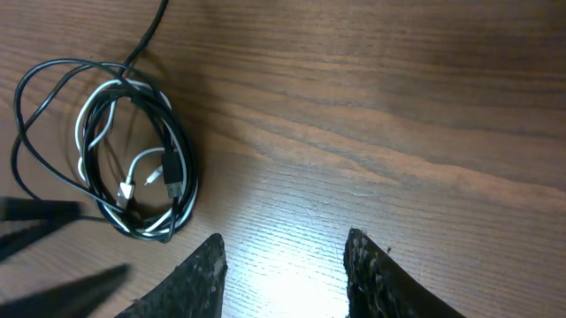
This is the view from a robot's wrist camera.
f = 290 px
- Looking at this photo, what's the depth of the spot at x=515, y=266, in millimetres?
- Roughly 186 mm from the viewpoint.
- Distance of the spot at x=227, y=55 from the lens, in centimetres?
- Looks like 25.1 cm.
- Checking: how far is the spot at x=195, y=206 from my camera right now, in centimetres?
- Estimated at 26.6 cm.
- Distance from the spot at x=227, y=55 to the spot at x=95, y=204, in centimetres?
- About 21.7 cm apart.
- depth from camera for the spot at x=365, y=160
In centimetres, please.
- Its depth is about 21.6 cm.
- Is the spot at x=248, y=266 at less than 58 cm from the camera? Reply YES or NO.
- YES
